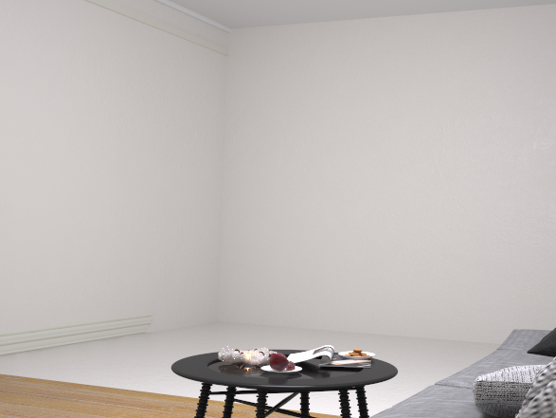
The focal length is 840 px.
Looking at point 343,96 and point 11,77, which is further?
point 343,96

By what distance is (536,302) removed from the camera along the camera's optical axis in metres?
7.67

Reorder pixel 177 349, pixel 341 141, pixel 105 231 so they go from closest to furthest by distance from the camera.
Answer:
pixel 177 349 → pixel 105 231 → pixel 341 141

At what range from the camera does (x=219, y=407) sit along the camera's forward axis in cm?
477

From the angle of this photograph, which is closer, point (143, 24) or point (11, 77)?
point (11, 77)

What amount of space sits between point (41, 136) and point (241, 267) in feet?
9.77

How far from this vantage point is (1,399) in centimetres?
491

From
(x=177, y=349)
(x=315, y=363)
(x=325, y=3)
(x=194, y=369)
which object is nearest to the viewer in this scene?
(x=194, y=369)

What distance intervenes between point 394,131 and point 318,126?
0.85 metres

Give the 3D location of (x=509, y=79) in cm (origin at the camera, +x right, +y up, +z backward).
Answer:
(220, 124, -787)

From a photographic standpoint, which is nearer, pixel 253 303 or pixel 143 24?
pixel 143 24

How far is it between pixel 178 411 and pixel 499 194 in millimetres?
4362

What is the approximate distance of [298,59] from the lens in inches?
351

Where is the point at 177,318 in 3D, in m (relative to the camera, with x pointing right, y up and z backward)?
(-1.01, -1.10, -8.59)

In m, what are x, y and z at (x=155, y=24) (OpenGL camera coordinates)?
(-1.16, 1.76, -8.15)

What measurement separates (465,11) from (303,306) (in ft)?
11.2

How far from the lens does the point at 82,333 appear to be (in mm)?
7315

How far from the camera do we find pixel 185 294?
28.6ft

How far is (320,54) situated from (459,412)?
6641 millimetres

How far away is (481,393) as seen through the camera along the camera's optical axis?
239cm

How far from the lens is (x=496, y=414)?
2.49 meters

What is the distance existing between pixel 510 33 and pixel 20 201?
15.3 ft

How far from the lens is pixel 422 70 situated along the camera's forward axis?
8279mm
